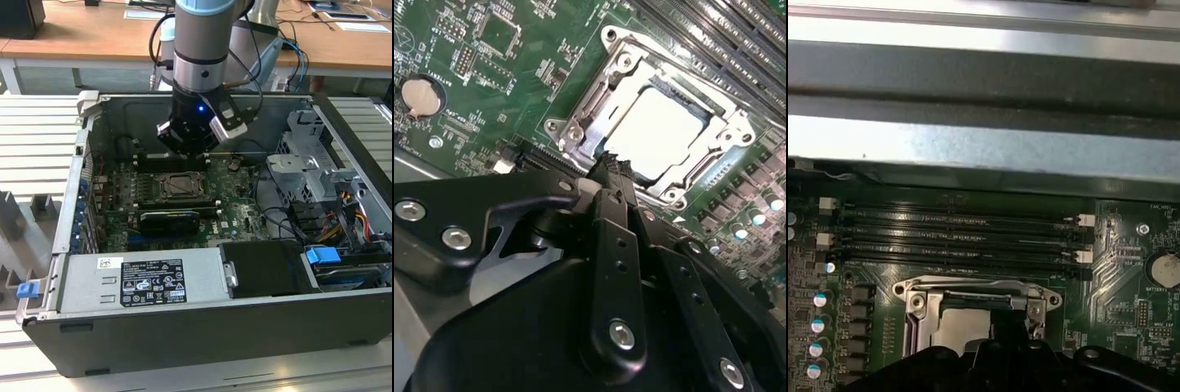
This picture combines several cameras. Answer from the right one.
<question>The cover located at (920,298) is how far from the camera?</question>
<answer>18.9 cm, roughly.</answer>
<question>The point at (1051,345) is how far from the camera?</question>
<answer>19.3 cm, roughly.</answer>
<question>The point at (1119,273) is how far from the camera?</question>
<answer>19.6 cm, roughly.</answer>
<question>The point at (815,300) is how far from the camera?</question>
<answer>18.7 cm, roughly.</answer>
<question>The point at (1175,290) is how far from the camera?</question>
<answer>19.5 cm, roughly.</answer>
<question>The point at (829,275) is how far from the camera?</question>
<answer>19.7 cm, roughly.</answer>
